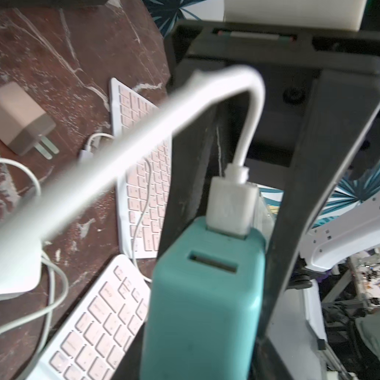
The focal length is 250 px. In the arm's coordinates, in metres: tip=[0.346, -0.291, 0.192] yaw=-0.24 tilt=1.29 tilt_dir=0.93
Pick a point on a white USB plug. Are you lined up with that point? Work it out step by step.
White USB plug: at (229, 206)
Going straight down, the gripper lands at: (5, 352)
Error right in the image ≈ -0.027 m, after correcting for the viewing angle (in raw pixels, the point is right of the landing spot)
Error up in the image ≈ 0.027 m
Image right, in the arm's axes = (cos(yaw), sin(yaw)) = (cos(-0.24), sin(-0.24)) = (0.971, -0.238)
Image up, in the arm's axes = (-sin(yaw), cos(yaw)) = (0.238, 0.971)
Move = error right · image right + error up · image up = -0.027 · (0.971, -0.238) + 0.027 · (0.238, 0.971) = (-0.020, 0.033) m
New position = tip + move = (0.346, -0.291) + (-0.020, 0.033) = (0.326, -0.258) m
Length of the move = √((-0.020)² + 0.033²) = 0.039 m
Lined up (within 0.02 m)? 0.039 ≥ 0.02, so no
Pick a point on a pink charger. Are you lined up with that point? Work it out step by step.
Pink charger: at (16, 118)
Going straight down, the gripper lands at: (5, 352)
Error right in the image ≈ -0.067 m, after correcting for the viewing angle (in raw pixels, the point is right of the landing spot)
Error up in the image ≈ 0.146 m
Image right, in the arm's axes = (cos(yaw), sin(yaw)) = (cos(-0.24), sin(-0.24)) = (0.971, -0.238)
Image up, in the arm's axes = (-sin(yaw), cos(yaw)) = (0.238, 0.971)
Move = error right · image right + error up · image up = -0.067 · (0.971, -0.238) + 0.146 · (0.238, 0.971) = (-0.030, 0.158) m
New position = tip + move = (0.346, -0.291) + (-0.030, 0.158) = (0.316, -0.133) m
Length of the move = √((-0.030)² + 0.158²) = 0.161 m
Lined up (within 0.02 m)? 0.161 ≥ 0.02, so no
